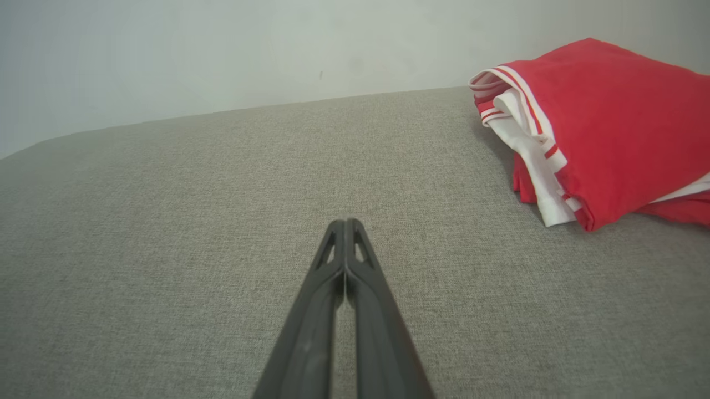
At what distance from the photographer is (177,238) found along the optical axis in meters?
0.197

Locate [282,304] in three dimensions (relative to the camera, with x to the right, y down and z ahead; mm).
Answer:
(-40, 46, 152)

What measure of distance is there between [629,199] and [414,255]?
12.4 centimetres

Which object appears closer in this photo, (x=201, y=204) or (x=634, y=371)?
(x=634, y=371)

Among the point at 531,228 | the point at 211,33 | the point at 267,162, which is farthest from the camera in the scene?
the point at 211,33

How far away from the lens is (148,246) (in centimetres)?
19.5

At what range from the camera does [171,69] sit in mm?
538

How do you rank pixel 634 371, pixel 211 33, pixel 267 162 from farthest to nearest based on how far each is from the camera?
1. pixel 211 33
2. pixel 267 162
3. pixel 634 371

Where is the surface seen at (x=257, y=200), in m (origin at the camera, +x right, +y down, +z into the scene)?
(-0.077, -0.017, 0.216)

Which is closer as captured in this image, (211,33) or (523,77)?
(523,77)

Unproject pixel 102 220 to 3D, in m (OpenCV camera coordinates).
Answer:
(-0.213, -0.001, 0.224)

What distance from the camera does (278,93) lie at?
0.557 metres

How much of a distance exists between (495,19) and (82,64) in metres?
0.806

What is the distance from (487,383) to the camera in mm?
118

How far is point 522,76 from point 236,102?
0.546 m

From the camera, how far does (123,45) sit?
0.510 meters

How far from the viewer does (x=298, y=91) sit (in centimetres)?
55.1

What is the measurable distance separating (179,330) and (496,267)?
0.591ft

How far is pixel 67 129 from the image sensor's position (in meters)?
0.631

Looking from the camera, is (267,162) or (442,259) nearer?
(442,259)

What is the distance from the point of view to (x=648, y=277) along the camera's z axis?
138mm

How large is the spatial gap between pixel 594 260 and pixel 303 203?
7.42 inches
